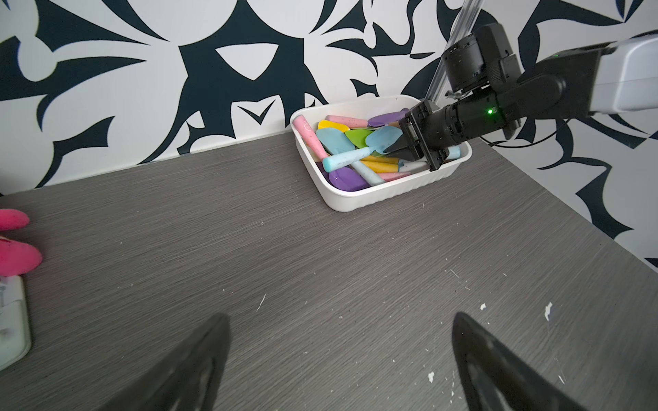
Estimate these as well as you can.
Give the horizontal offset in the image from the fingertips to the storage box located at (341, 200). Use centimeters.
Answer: Right 1.1 centimeters
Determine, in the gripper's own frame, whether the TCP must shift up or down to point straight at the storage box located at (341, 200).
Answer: Down
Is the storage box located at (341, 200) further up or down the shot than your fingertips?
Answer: Up
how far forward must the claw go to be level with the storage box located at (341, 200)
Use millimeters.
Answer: 285 millimeters
